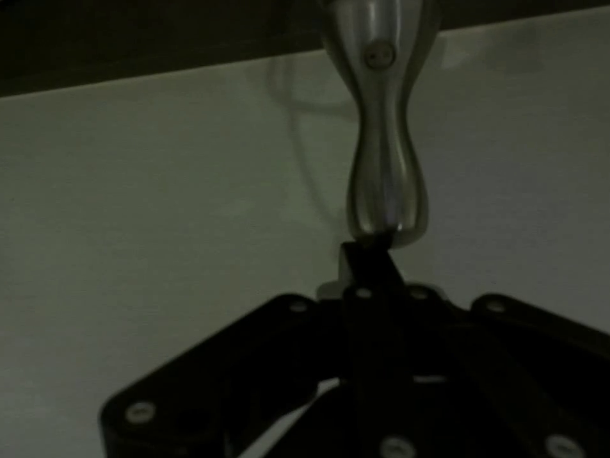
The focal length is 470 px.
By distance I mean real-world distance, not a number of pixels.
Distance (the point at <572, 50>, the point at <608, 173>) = 73 millimetres.
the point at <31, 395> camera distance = 331 millimetres.
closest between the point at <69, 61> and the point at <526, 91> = The point at <526, 91>.
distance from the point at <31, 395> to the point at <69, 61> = 242 millimetres.
